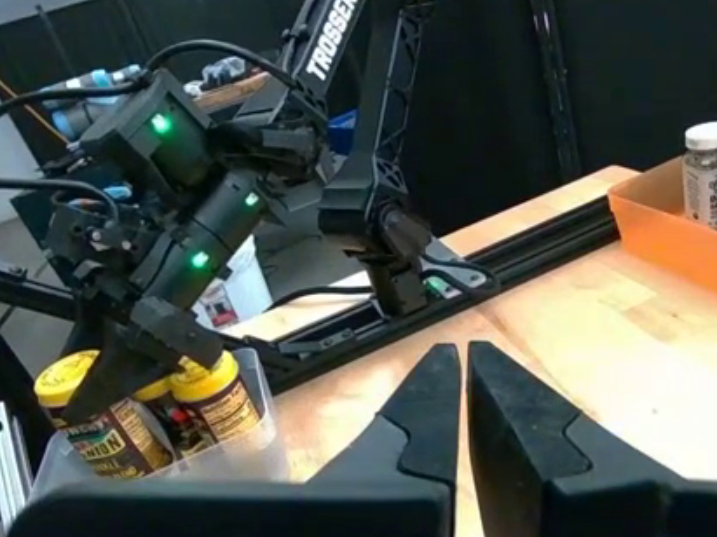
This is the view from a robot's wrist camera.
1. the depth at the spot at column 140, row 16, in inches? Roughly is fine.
143 in.
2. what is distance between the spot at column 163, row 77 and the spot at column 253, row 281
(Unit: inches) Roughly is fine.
69 in.
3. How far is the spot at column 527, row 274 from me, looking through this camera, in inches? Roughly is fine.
23 in.
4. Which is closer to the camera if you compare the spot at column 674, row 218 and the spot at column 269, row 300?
The spot at column 674, row 218.
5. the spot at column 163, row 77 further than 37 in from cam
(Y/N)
N.
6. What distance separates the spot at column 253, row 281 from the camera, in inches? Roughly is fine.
84 in.
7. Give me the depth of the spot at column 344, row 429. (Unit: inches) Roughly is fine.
19 in.
